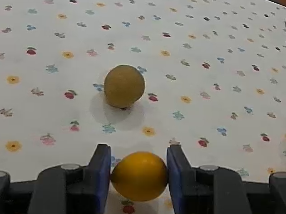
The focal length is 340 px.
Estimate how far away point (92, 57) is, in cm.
24.1
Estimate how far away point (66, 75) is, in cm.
21.7
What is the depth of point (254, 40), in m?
0.350
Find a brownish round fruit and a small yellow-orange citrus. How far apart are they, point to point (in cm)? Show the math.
Brownish round fruit: pixel (124, 86), depth ≈ 20.1 cm
Small yellow-orange citrus: pixel (140, 177), depth ≈ 13.0 cm
Offset across the image ≈ 3.5 cm
Depth offset = 20.1 - 13.0 = 7.1 cm
Total distance = √(offset across the image² + depth offset²) = √(3.5² + 7.1²) = 7.9 cm
